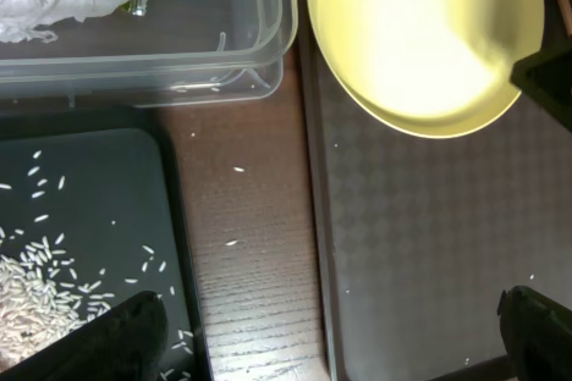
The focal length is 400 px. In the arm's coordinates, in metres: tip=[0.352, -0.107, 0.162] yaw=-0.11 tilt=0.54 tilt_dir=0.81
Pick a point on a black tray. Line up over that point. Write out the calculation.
Black tray: at (115, 208)
Going straight down, the gripper lands at: (238, 214)
Error right in the picture ~ -0.070 m
Error up in the picture ~ 0.006 m
Picture right, in the arm's axes = (cos(yaw), sin(yaw)) = (cos(-0.11), sin(-0.11)) = (0.994, -0.110)
Picture up, in the arm's axes = (-sin(yaw), cos(yaw)) = (0.110, 0.994)
Move = error right * picture right + error up * picture up = -0.070 * (0.994, -0.110) + 0.006 * (0.110, 0.994) = (-0.069, 0.014) m
Target = tip + move = (0.352, -0.107) + (-0.069, 0.014) = (0.283, -0.093) m
Length of the move = sqrt((-0.069)**2 + 0.014**2) = 0.070 m
Lined up before moving (within 0.02 m)? 0.070 >= 0.02, so no
